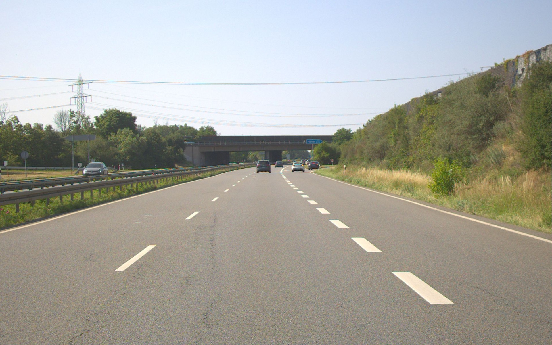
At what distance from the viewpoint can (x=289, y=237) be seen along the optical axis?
1991 centimetres

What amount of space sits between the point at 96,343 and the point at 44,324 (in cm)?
116

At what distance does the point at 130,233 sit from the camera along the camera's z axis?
20891 mm

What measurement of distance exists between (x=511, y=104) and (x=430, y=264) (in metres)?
36.8

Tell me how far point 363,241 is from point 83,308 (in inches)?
369

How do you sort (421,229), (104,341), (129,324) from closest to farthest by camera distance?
(104,341) → (129,324) → (421,229)

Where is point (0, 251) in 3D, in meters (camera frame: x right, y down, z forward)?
(-4.70, 1.40, 16.92)

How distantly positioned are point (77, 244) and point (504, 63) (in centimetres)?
5094

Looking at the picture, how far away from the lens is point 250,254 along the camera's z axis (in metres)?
16.2

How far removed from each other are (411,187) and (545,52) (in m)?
13.5

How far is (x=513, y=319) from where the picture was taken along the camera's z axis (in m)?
9.49

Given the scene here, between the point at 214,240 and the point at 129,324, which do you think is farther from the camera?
the point at 214,240

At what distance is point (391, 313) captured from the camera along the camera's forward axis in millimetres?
9930

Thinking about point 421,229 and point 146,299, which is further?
point 421,229

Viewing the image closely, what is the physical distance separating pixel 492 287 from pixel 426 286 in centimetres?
81

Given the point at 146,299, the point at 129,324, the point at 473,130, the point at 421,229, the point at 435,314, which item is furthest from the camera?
the point at 473,130

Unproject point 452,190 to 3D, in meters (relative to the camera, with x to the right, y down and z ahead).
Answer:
(6.26, 0.75, 34.51)

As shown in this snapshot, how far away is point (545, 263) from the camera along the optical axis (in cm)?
1496

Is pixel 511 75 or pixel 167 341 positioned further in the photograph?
pixel 511 75

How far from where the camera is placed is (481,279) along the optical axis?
1285cm

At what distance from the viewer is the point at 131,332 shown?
873 centimetres

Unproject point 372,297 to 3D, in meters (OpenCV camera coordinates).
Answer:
(1.10, 1.43, 11.05)

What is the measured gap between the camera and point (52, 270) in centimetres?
1375
